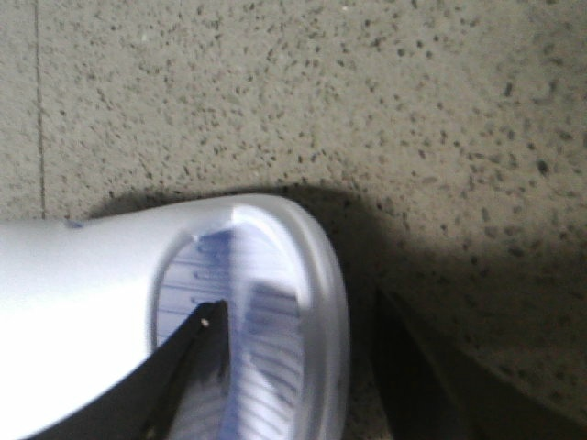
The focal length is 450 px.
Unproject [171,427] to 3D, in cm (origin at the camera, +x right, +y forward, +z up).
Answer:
(-1.8, 6.8, -3.3)

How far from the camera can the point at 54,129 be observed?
224mm

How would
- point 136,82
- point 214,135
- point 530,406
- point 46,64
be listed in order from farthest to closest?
point 46,64 → point 136,82 → point 214,135 → point 530,406

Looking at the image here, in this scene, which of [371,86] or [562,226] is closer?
[562,226]

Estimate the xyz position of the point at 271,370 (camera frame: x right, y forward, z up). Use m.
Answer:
(-0.005, 0.121, -0.043)

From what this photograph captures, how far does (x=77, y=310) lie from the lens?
125mm

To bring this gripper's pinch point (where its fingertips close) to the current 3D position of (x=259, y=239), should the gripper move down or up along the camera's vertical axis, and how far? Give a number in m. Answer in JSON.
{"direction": "up", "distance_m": 0.024}

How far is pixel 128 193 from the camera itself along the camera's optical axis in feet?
0.633

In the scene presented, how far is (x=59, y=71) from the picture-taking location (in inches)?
8.83

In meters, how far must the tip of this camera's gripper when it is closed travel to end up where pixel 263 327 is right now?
0.012

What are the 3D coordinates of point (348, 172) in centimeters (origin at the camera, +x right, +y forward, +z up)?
(1.8, 13.9, 1.1)

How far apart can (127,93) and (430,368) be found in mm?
170

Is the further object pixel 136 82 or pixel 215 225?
pixel 136 82

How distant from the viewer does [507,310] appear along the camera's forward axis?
114mm

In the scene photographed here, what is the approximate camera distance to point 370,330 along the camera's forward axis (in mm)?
133

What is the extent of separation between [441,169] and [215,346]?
7.6 centimetres

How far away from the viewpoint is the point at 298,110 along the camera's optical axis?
15.0 cm

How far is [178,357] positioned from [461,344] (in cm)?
7.5

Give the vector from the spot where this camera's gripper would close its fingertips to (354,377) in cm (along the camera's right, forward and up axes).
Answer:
(1.6, 1.8, -1.8)

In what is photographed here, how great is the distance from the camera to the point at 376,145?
13.5 cm

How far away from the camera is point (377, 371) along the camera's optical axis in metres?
0.107

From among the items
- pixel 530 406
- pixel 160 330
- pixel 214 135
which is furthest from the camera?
pixel 214 135

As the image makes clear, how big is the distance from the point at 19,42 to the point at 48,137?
0.206 ft

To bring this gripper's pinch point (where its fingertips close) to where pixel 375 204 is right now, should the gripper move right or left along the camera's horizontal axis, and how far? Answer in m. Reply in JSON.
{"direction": "right", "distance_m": 0.022}

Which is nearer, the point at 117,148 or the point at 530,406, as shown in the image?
the point at 530,406

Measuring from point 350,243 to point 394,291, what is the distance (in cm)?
1.9

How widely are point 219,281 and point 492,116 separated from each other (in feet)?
0.284
